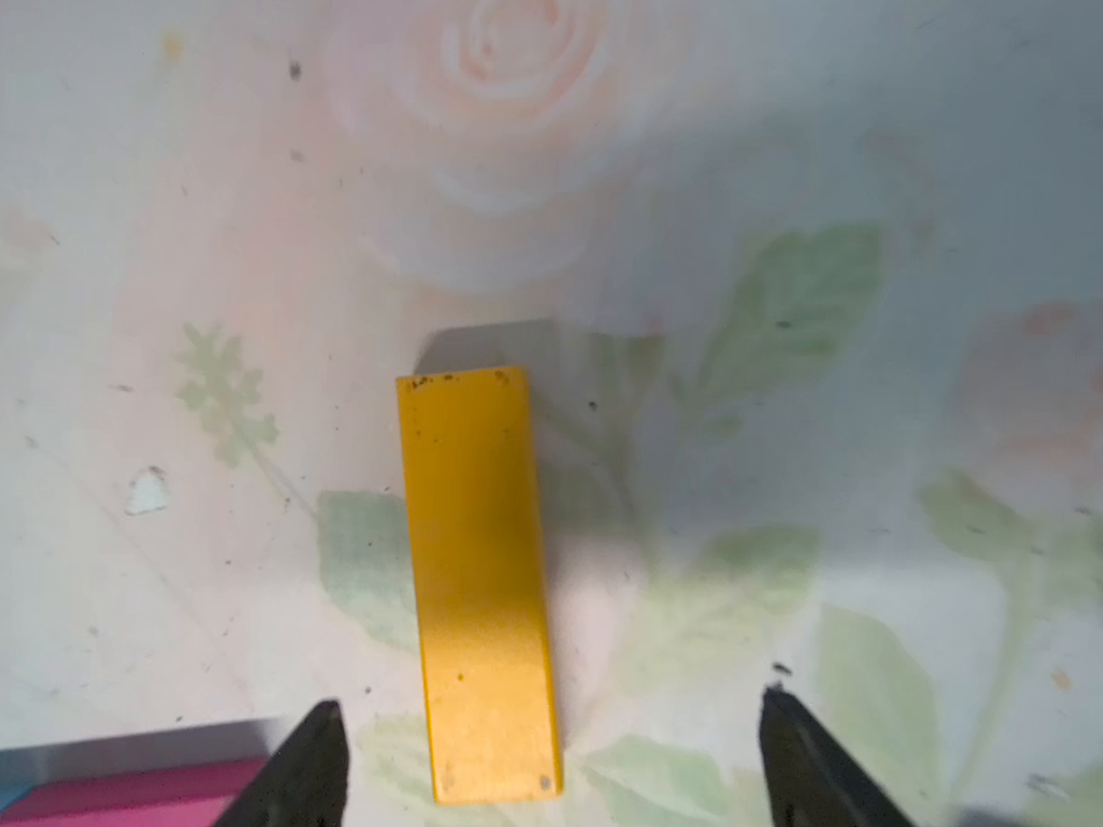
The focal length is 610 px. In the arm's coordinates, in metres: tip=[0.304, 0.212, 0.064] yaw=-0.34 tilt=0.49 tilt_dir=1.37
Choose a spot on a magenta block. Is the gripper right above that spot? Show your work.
Magenta block: at (113, 826)
Spot straight below the gripper: (568, 591)
Offset right in the picture ≈ -0.105 m
Offset up in the picture ≈ -0.049 m
Picture right, in the arm's axes = (cos(yaw), sin(yaw)) = (cos(-0.34), sin(-0.34)) = (0.943, -0.333)
Picture up, in the arm's axes = (-sin(yaw), cos(yaw)) = (0.333, 0.943)
Move = offset right × picture right + offset up × picture up = -0.105 × (0.943, -0.333) + (-0.049) × (0.333, 0.943) = (-0.115, -0.011) m
New position = tip + move = (0.304, 0.212) + (-0.115, -0.011) = (0.189, 0.201) m
Length of the move = √((-0.115)² + (-0.011)²) = 0.116 m
Lined up (within 0.02 m)? 0.116 ≥ 0.02, so no
